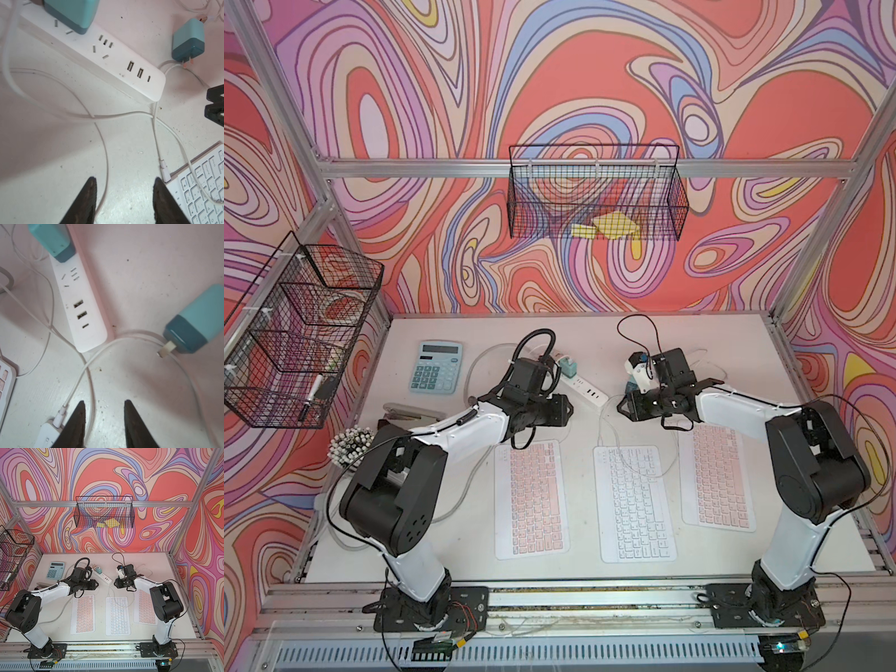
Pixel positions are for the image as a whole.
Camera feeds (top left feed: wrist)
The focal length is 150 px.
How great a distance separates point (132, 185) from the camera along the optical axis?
6.98 inches

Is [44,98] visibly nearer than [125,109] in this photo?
Yes

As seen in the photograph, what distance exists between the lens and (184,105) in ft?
0.723

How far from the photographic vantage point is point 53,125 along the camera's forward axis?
0.155 metres

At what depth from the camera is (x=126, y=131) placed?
0.182m

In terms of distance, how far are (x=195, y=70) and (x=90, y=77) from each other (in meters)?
0.181

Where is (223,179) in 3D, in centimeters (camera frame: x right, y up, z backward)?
(18.0, -10.0, -23.0)

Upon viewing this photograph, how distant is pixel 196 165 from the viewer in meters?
0.211

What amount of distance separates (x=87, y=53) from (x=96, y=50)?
0.010 meters

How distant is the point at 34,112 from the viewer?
0.493 ft

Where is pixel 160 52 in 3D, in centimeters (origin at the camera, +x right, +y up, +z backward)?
(7.6, 8.6, -21.5)

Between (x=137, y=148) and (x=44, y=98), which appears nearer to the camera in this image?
(x=44, y=98)

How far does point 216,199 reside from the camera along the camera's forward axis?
0.719ft

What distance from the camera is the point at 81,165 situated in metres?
0.160

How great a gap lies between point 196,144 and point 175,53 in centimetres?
13.5

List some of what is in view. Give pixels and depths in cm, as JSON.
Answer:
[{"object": "loose charger", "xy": [188, 40], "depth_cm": 19.2}]

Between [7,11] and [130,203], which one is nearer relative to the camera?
[7,11]

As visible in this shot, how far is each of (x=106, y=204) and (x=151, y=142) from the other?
0.084m
